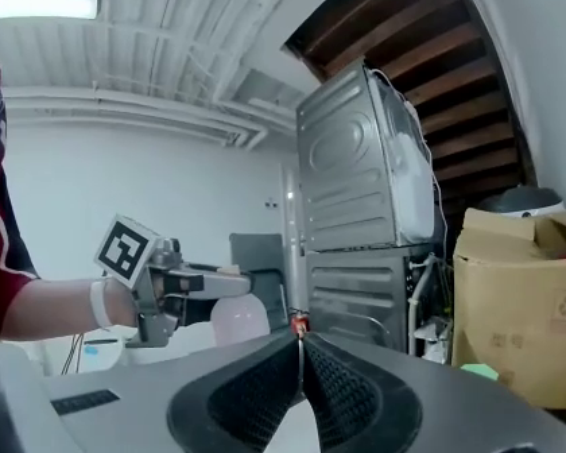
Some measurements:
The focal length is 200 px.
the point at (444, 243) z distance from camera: 77.1 centimetres
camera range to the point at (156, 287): 23.1 centimetres
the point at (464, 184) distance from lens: 155.7 centimetres
